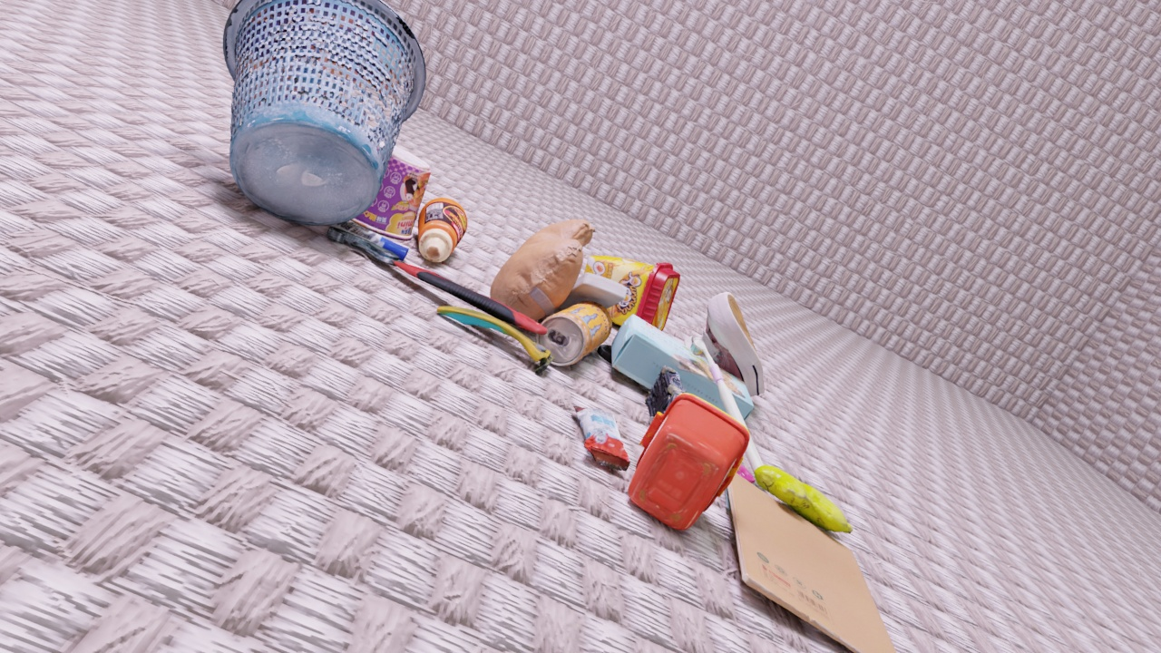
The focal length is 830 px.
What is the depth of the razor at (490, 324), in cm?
86.5
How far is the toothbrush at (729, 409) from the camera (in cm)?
91.4
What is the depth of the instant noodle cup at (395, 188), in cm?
108.1
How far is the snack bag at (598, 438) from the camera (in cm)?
74.3
